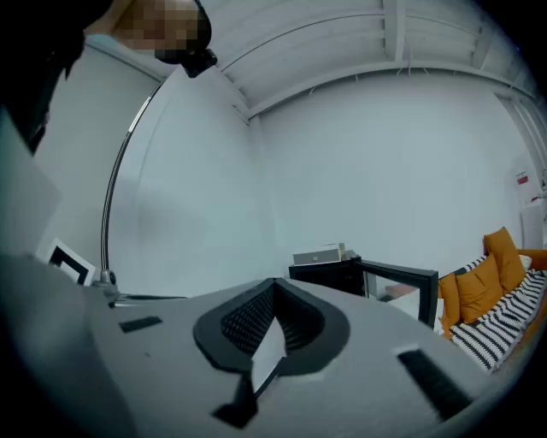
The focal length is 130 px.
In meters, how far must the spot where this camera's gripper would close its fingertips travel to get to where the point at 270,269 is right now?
1.024

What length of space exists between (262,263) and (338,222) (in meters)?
0.682

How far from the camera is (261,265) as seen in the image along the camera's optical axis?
1014 mm

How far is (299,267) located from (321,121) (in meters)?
1.328

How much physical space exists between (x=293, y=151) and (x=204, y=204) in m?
0.938

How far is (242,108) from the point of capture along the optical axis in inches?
50.00

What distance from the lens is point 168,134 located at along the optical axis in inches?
20.85

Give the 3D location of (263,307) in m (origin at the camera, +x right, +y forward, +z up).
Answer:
(-0.008, 0.085, -0.068)

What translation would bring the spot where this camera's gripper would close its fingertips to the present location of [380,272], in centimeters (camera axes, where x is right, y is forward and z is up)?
(36.7, 23.7, -13.6)

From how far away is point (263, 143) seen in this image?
1329 mm

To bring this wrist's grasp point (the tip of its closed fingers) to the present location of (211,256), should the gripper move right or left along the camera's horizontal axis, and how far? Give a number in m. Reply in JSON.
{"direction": "left", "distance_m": 0.337}

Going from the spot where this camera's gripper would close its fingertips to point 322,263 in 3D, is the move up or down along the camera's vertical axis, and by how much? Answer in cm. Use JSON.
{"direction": "down", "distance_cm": 17.9}

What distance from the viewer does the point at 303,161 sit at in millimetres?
1106

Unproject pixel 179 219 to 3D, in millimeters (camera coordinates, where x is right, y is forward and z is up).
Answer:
(-455, 533, -14)

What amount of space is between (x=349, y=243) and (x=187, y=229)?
3.394 ft

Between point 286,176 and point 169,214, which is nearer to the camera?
point 169,214

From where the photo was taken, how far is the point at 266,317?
0.287 ft

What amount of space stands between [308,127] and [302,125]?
0.216 feet

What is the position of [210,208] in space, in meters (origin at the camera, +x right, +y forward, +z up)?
(-0.383, 0.726, 0.050)

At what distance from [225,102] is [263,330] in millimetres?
1778

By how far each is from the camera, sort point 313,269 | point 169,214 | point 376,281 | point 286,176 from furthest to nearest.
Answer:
1. point 286,176
2. point 313,269
3. point 169,214
4. point 376,281

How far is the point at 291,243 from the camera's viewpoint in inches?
41.52

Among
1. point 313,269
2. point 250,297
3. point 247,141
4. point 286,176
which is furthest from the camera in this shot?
point 247,141

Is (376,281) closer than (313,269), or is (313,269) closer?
(376,281)

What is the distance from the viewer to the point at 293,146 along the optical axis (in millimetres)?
1171

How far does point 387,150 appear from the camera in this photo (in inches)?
31.05

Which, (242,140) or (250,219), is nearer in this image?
(250,219)
